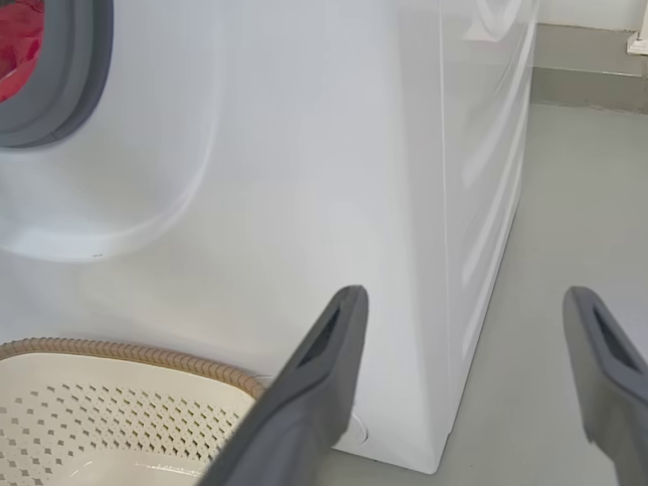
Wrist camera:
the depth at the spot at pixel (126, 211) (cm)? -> 33.2
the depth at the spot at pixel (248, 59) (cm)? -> 19.1
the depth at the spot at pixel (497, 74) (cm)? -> 32.0
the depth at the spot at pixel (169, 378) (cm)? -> 40.5
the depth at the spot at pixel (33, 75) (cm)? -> 28.0
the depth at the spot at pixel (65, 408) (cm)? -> 47.3
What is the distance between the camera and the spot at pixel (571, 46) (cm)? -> 78.7
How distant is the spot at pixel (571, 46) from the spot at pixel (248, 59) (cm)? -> 80.4
